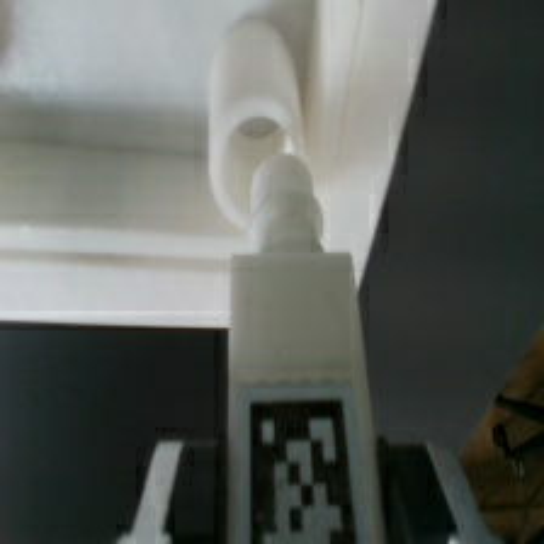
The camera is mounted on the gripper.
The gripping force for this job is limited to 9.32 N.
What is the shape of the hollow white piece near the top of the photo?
It is a cylinder with an open, rounded end.

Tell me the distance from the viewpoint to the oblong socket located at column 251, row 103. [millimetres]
About 113 millimeters

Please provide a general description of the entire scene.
A pale part bearing a black-and-white patterned marker is positioned in front of a gripper, with its rounded tip close to a hollow fitting. The fitting lies at the corner of a white, raised-edge panel. Dark areas surround the panel, and a brown area with a black object is visible at the right edge.

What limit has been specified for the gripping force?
9.32 N

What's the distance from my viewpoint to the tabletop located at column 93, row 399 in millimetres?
About 224 millimeters

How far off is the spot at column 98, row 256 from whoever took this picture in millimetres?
About 133 millimeters

